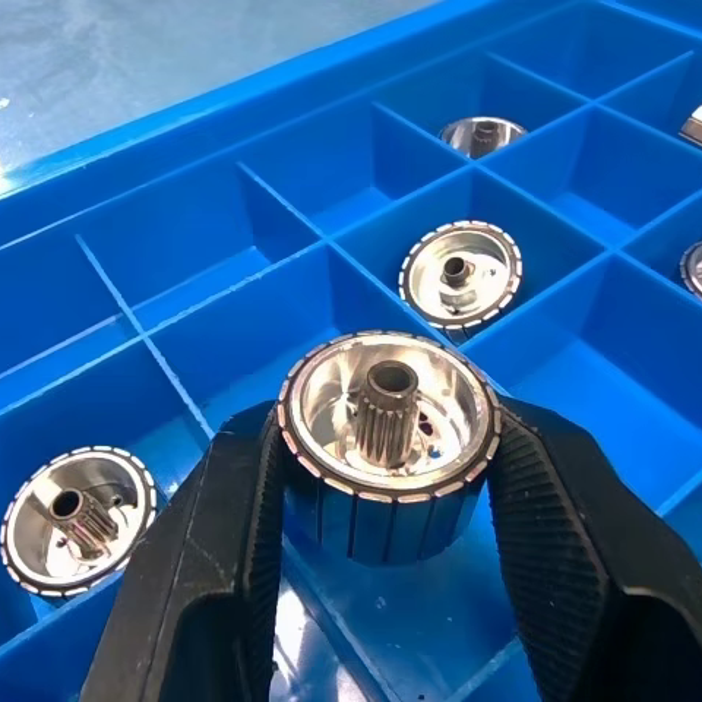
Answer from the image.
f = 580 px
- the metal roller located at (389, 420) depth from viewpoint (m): 0.085
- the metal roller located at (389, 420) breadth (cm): 3.2
